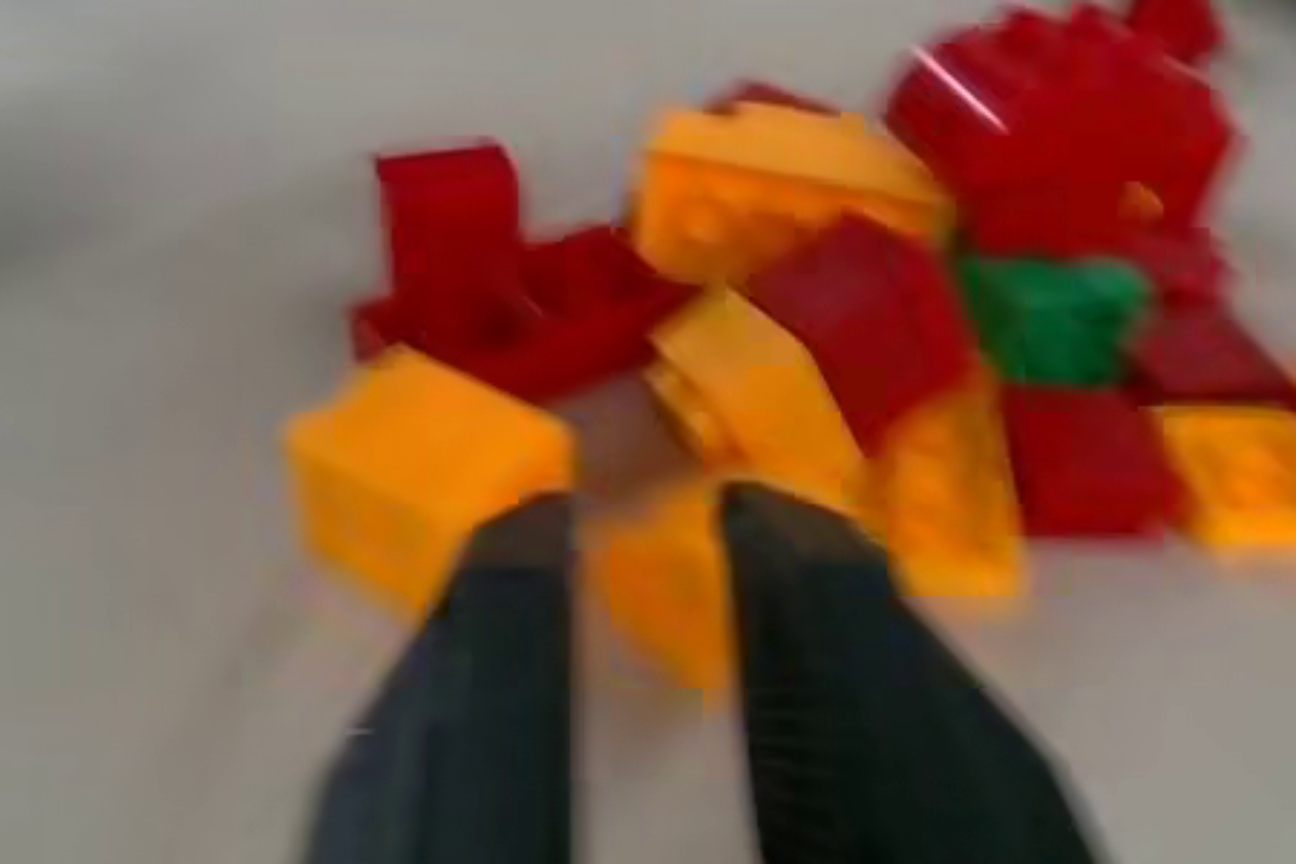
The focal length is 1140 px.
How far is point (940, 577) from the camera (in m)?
0.199
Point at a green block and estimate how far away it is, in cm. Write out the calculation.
Pixel: (1058, 315)
Endpoints: (1050, 384), (1053, 260)
Size in the image = √((1053 - 1050)² + (384 - 260)²) = 124 px
Real size ≈ 2.6 cm
Depth = focal length · real size / size in the image = 1140 · 2.6 / 124 = 23.9 cm
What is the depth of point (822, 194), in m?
0.228
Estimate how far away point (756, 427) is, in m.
0.193
